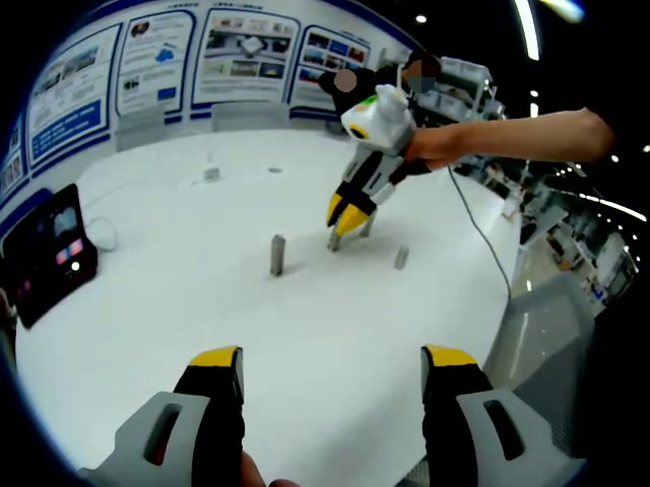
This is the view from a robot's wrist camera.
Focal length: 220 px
Please tell me the depth of pixel (458,178) as seen from the camera. Measure in cm. 115.6 cm
Which is closer to the camera if you compare pixel (499,326) and pixel (327,342)? pixel (327,342)
Please tell me the depth of pixel (260,73) as seen from the camera. Measure in cm. 147.7 cm
Find out if pixel (163,183) is farther than 28 cm from the camera
Return a boolean. true
What distance separates pixel (281,292) from the camera? Measure in cm. 24.5 cm
Let me check the distance from pixel (260,73) to pixel (473,337). Measure in cm. 235.0 cm
How far is pixel (473,337) from me, looking through this camera? Measure in cm. 24.0 cm
